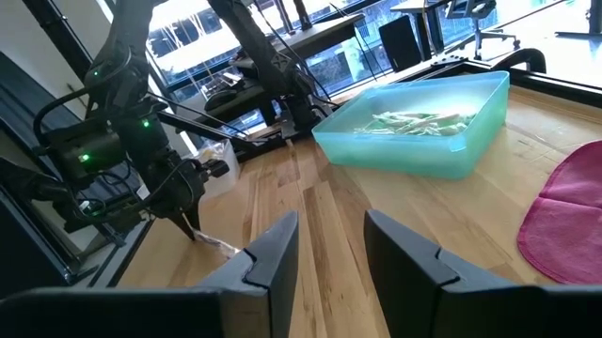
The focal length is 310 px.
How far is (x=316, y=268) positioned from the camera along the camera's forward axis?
0.343m

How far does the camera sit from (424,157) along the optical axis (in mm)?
387

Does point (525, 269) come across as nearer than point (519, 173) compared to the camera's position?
Yes

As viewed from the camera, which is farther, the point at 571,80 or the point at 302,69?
the point at 302,69

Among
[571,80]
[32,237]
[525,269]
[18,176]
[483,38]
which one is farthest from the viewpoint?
[483,38]

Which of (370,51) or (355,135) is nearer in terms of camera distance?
(355,135)

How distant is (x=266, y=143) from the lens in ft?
2.274

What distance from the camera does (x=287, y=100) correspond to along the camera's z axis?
0.672 metres

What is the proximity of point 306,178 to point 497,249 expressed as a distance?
1.012 feet

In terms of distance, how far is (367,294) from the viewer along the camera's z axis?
289 millimetres

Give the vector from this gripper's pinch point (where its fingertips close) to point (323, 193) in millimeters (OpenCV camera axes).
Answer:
(14, 20, 359)

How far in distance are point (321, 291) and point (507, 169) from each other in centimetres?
26.2

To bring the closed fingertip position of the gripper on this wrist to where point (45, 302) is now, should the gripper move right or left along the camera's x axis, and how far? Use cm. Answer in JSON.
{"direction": "left", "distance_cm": 4.0}

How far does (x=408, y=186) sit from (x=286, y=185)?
21.4 centimetres

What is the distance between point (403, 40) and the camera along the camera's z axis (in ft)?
9.803

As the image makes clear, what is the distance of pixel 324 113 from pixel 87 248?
9.539ft

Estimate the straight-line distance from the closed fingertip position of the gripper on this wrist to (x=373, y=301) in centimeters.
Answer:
20.6

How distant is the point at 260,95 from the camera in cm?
103.1

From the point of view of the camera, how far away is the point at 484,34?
322.6 centimetres

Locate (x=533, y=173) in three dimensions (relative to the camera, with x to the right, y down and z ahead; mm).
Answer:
(254, 5, 340)

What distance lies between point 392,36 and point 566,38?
147.0 cm

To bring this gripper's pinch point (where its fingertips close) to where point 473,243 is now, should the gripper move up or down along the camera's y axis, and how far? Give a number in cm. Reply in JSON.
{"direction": "down", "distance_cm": 5.4}

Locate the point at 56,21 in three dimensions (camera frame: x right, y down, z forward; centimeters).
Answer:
(-44.7, -26.4, 53.9)

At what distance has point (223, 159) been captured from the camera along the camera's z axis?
0.576 m

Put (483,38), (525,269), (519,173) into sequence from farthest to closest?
(483,38) → (519,173) → (525,269)

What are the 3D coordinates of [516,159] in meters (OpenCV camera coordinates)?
(0.257, -0.012, 0.371)

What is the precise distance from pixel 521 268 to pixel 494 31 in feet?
12.706
